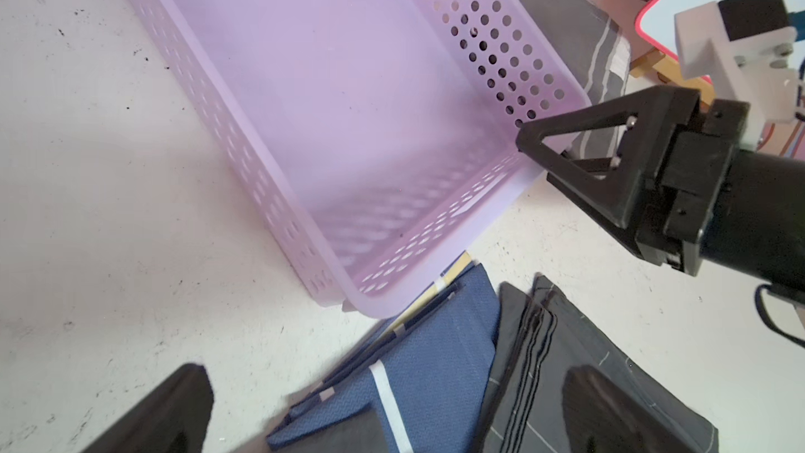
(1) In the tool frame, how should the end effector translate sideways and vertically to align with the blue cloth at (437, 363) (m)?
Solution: right by 0.036, then down by 0.131
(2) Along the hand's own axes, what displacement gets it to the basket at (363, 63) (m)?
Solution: left by 0.018, then up by 0.023, then forward by 0.265
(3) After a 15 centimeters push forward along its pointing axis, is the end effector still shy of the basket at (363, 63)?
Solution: yes
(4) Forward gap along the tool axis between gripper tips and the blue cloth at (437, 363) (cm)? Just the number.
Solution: 10.8
